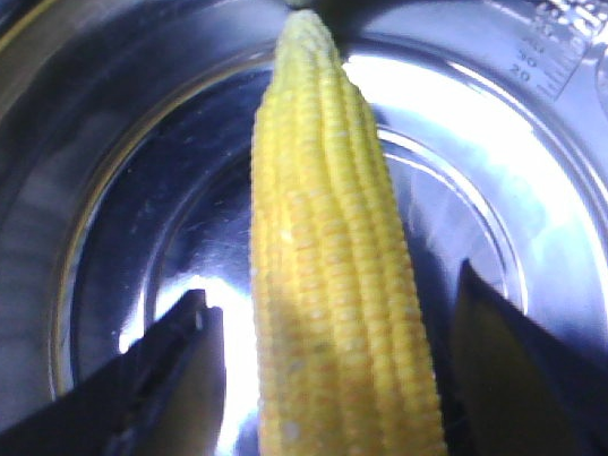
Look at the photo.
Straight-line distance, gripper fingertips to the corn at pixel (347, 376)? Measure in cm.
1.6 centimeters

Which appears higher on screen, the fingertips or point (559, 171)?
point (559, 171)

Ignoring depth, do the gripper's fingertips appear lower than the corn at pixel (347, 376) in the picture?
no

